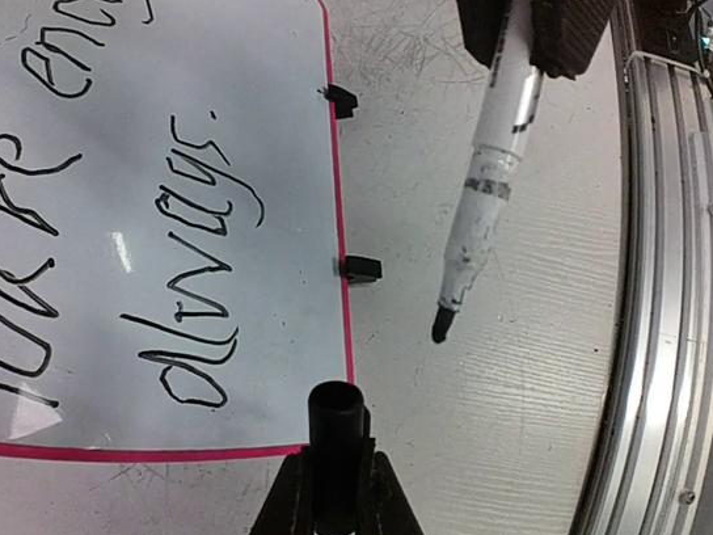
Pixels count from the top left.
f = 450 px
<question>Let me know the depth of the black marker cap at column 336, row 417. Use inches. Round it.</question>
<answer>The black marker cap at column 336, row 417 sits about 3 inches away.</answer>
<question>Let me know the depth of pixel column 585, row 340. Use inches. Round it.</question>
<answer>Pixel column 585, row 340 sits about 12 inches away.</answer>
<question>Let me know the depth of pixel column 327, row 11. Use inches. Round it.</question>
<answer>Pixel column 327, row 11 sits about 16 inches away.</answer>
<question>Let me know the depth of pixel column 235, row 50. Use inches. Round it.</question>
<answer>Pixel column 235, row 50 sits about 12 inches away.</answer>
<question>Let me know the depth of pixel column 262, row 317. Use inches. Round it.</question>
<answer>Pixel column 262, row 317 sits about 10 inches away.</answer>
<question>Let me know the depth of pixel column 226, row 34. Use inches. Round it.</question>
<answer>Pixel column 226, row 34 sits about 11 inches away.</answer>
